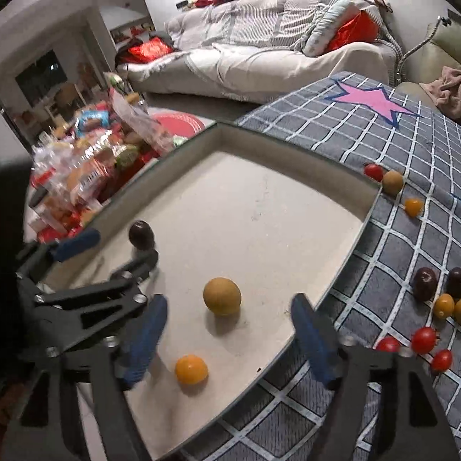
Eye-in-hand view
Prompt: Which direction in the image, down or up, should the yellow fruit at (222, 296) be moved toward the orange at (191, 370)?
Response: Down

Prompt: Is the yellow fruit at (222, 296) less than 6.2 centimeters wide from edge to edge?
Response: Yes

